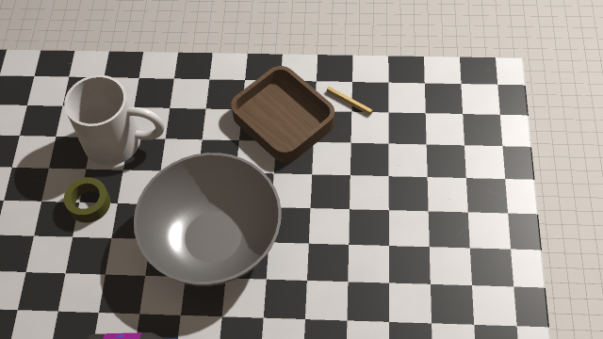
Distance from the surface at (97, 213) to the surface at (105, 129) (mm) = 94
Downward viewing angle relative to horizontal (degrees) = 60
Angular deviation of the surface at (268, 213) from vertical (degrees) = 31
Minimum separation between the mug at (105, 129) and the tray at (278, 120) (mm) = 83
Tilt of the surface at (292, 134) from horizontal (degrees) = 0
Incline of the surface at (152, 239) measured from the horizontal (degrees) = 57
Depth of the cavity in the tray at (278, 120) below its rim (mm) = 18
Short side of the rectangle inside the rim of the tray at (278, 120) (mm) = 79
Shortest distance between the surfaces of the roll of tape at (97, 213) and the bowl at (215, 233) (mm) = 57
